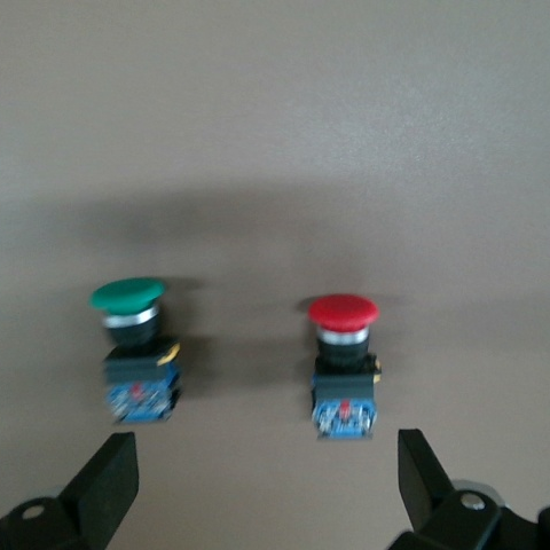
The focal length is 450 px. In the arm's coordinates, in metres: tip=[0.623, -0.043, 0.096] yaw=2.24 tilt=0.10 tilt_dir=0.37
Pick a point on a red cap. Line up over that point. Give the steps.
Red cap: pixel (336, 312)
Spot straight below the gripper: (283, 335)
Gap right in the picture ≈ 0.032 m
Gap up in the picture ≈ 0.021 m
Picture right, in the arm's axes = (cos(yaw), sin(yaw)) = (cos(2.24), sin(2.24)) = (-0.620, 0.784)
Picture up, in the arm's axes = (-sin(yaw), cos(yaw)) = (-0.784, -0.620)
Move = gap right × picture right + gap up × picture up = 0.032 × (-0.620, 0.784) + 0.021 × (-0.784, -0.620) = (-0.036, 0.012) m
New position = tip + move = (0.623, -0.043) + (-0.036, 0.012) = (0.587, -0.031) m
Distance to move = √((-0.036)² + 0.012²) = 0.038 m
Lined up to begin with (within 0.02 m)? 0.038 ≥ 0.02, so no
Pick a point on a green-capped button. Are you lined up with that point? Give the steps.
Green-capped button: pixel (127, 297)
Spot straight below the gripper: (283, 335)
Gap right in the picture ≈ -0.083 m
Gap up in the picture ≈ 0.032 m
Picture right, in the arm's axes = (cos(yaw), sin(yaw)) = (cos(2.24), sin(2.24)) = (-0.620, 0.784)
Picture up, in the arm's axes = (-sin(yaw), cos(yaw)) = (-0.784, -0.620)
Move = gap right × picture right + gap up × picture up = -0.083 × (-0.620, 0.784) + 0.032 × (-0.784, -0.620) = (0.026, -0.085) m
New position = tip + move = (0.623, -0.043) + (0.026, -0.085) = (0.649, -0.128) m
Distance to move = √(0.026² + (-0.085)²) = 0.089 m
Lined up (within 0.02 m)? 0.089 ≥ 0.02, so no
